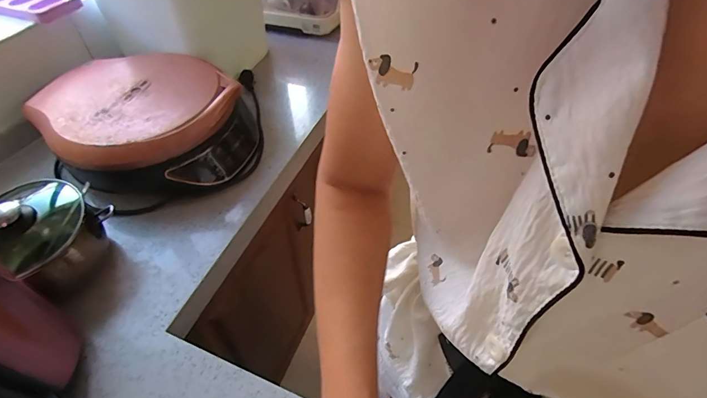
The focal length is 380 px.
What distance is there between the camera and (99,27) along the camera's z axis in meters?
0.831

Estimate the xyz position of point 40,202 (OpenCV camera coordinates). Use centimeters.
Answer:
(-48.1, 0.6, 56.8)

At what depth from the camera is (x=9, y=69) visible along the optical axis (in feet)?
2.418

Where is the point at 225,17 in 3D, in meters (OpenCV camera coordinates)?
(-0.278, -0.395, 0.818)

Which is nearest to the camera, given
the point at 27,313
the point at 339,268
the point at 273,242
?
the point at 339,268

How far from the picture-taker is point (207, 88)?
2.281 ft

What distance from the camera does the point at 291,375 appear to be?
1.220 meters

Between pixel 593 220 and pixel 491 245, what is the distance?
73 millimetres

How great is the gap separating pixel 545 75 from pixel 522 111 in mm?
33

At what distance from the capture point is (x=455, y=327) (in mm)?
278

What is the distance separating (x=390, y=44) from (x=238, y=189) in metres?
0.550

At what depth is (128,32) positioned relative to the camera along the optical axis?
2.908ft

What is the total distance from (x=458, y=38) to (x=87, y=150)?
24.55 inches

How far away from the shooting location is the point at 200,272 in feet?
1.915

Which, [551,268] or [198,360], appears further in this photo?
[198,360]

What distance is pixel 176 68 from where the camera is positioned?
0.749m

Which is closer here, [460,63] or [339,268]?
[460,63]

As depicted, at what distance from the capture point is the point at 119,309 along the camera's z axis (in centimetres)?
54.6

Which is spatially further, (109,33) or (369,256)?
(109,33)

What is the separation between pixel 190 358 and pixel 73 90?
0.538 metres

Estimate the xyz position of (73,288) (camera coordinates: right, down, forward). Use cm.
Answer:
(-41.0, 13.1, 54.4)

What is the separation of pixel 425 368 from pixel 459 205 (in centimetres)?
25.2

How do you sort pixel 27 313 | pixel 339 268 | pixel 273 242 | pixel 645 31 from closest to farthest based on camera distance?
1. pixel 645 31
2. pixel 339 268
3. pixel 27 313
4. pixel 273 242
